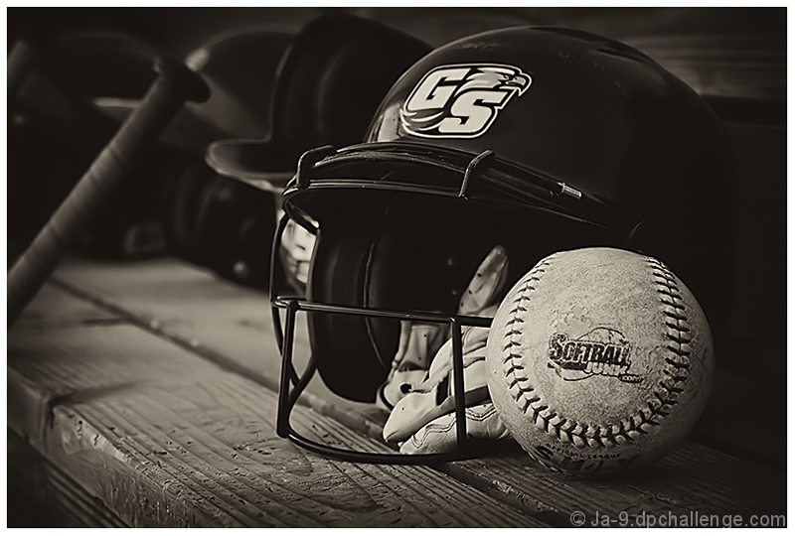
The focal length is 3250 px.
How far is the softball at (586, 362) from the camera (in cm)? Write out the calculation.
Opposite edges: (485, 359), (715, 359)
Actual span ≈ 10.0 cm
Span in the image = 715 - 485 = 230 px
Depth = focal length · actual span / span in the image = 3250 · 10.0 / 230 = 141.3 cm
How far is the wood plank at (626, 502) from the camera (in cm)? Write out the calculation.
Opposite edges: (445, 474), (784, 474)
Actual span ≈ 15.0 cm
Span in the image = 784 - 445 = 339 px
Depth = focal length · actual span / span in the image = 3250 · 15.0 / 339 = 143.8 cm
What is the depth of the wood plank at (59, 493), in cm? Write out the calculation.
Opposite edges: (6, 525), (128, 526)
Actual span ≈ 6.0 cm
Span in the image = √((128 - 6)² + (526 - 525)²) = 122 px
Depth = focal length · actual span / span in the image = 3250 · 6.0 / 122 = 159.8 cm
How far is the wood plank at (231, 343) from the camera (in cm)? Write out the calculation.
Opposite edges: (69, 260), (386, 415)
Actual span ≈ 20.6 cm
Span in the image = √((386 - 69)² + (415 - 260)²) = 353 px
Depth = focal length · actual span / span in the image = 3250 · 20.6 / 353 = 189.7 cm
